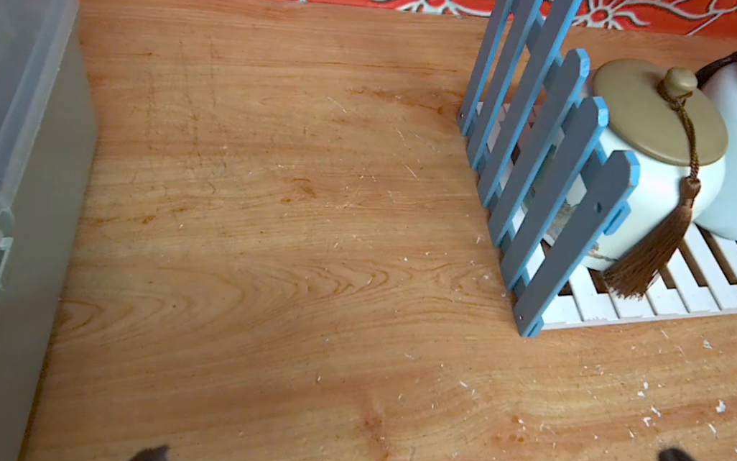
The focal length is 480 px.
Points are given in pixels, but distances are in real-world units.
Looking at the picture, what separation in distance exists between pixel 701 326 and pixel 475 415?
0.21 metres

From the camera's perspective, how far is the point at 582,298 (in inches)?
13.71

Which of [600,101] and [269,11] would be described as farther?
[269,11]

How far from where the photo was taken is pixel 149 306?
0.32 metres

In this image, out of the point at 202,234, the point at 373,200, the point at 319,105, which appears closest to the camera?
the point at 202,234

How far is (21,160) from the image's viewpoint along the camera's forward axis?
235 mm

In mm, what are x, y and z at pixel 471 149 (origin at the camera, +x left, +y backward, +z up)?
(-93, -420, 68)

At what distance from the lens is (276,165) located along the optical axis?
397 mm

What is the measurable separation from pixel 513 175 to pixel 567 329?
0.373ft

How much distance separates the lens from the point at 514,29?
325 mm

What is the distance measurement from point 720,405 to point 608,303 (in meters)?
0.10

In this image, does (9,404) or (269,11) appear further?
(269,11)

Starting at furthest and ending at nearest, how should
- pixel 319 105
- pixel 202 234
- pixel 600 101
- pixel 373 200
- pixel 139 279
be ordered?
pixel 319 105, pixel 373 200, pixel 202 234, pixel 139 279, pixel 600 101

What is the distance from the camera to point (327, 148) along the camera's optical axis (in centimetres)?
41.4

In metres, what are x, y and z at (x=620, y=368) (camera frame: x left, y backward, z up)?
(-0.182, -0.341, -0.092)

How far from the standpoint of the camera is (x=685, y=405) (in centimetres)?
33.2

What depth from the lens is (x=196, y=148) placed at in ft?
1.29

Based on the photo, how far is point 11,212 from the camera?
22.8 cm

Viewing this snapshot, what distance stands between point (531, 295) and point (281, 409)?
17.3 cm

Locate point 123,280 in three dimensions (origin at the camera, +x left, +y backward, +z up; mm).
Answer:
(158, -330, -29)

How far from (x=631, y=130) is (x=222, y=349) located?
0.944ft

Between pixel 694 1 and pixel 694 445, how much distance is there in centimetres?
56.6
